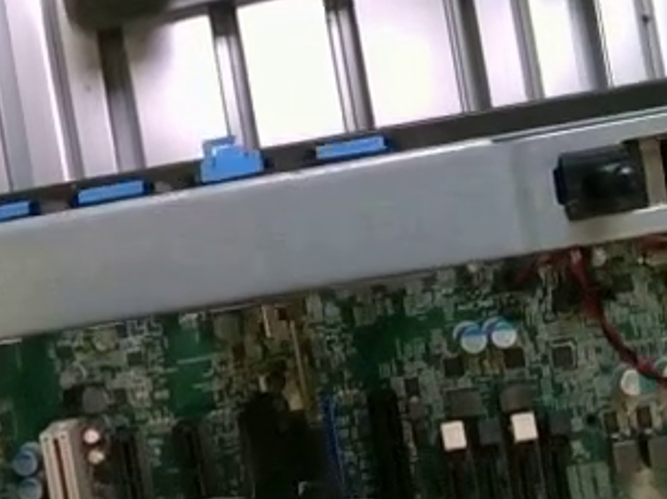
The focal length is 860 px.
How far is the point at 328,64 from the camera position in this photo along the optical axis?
0.292 meters

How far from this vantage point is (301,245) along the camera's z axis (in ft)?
0.397

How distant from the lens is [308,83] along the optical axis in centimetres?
29.2

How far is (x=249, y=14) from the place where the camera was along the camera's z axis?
11.42 inches

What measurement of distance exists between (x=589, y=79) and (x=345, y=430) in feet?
0.465

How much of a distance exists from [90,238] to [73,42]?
7.45 inches

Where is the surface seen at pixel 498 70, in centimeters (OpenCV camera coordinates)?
(5.4, -6.0, 29.6)

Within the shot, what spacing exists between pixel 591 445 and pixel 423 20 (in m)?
0.147

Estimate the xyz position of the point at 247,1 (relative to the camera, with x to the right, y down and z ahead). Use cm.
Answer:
(-2.9, -8.5, 29.0)

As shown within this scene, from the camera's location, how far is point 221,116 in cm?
29.0

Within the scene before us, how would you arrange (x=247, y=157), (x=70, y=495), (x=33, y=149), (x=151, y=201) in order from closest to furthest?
(x=151, y=201)
(x=247, y=157)
(x=70, y=495)
(x=33, y=149)

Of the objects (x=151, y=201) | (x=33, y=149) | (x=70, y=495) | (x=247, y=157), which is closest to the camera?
(x=151, y=201)

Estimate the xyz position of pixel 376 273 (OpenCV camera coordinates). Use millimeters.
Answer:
(6, 3, 122)

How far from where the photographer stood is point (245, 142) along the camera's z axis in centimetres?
29.1

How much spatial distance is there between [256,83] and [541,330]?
122 millimetres

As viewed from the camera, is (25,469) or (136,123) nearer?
(25,469)

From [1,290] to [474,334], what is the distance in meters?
0.180

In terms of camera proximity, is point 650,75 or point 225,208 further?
point 650,75

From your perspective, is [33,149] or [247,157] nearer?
[247,157]

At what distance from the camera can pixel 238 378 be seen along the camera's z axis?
0.904 ft

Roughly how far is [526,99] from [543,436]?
4.33 inches

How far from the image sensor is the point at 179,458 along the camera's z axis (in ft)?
0.897

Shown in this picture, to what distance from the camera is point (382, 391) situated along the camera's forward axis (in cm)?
27.6
